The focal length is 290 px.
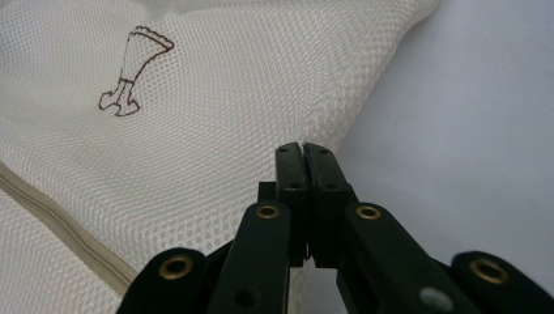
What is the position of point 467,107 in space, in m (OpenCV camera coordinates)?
(0.104, -0.027, 0.155)

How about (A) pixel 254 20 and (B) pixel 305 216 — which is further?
(A) pixel 254 20

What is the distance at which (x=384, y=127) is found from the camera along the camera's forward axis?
0.526 ft

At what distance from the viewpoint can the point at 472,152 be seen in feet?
0.464

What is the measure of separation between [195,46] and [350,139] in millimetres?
135

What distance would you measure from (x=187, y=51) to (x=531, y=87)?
0.216 m

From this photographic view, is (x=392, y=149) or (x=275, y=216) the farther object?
(x=392, y=149)

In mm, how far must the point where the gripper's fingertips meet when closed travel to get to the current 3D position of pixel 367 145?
62

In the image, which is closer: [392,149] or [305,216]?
[305,216]

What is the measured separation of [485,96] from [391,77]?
0.051 meters

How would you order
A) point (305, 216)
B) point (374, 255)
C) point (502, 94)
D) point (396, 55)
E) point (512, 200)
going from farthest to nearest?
point (396, 55) → point (502, 94) → point (512, 200) → point (305, 216) → point (374, 255)

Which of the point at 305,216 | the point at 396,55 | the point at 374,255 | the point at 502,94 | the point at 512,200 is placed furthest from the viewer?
the point at 396,55

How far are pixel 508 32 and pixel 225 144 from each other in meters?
0.188

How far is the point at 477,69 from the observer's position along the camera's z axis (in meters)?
0.165

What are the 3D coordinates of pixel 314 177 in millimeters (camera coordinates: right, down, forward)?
(11, 6, 86)

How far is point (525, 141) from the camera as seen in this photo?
0.138 m

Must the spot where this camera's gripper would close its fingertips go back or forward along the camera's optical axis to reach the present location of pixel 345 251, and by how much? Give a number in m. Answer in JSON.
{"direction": "back", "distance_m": 0.039}

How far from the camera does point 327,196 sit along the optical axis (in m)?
0.076

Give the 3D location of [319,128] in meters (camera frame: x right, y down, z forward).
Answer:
(0.017, -0.011, 0.116)

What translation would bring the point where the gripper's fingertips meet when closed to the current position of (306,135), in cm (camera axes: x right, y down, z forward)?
(0.4, -1.5, 0.7)

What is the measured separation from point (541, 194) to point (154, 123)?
22.0 cm

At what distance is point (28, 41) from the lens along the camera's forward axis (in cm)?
27.7

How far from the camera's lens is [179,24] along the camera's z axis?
0.729ft

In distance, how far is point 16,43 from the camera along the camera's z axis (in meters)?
0.281

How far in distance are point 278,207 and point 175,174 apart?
115 mm

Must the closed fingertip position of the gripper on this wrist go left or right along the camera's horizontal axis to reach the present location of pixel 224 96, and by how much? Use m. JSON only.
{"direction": "left", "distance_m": 0.044}

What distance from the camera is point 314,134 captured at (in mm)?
116
